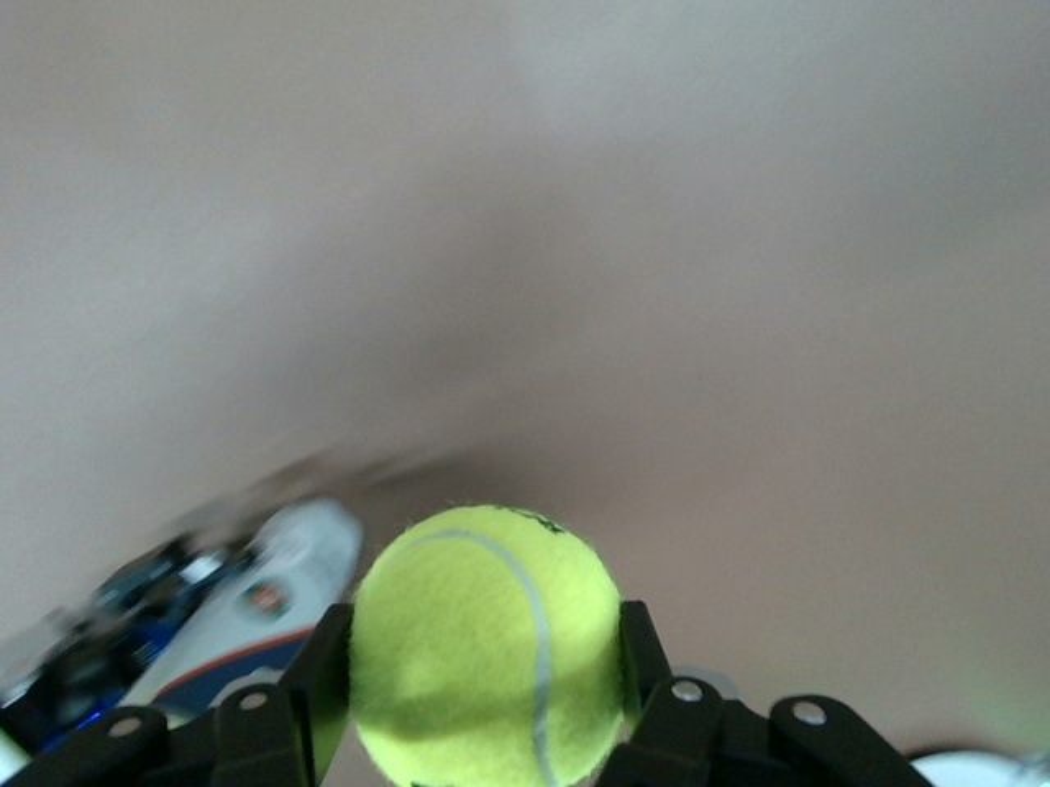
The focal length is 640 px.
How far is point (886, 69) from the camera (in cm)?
34.1
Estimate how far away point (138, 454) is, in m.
0.479
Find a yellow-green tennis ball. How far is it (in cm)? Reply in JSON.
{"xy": [486, 632], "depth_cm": 12.9}
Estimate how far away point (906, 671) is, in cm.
52.3
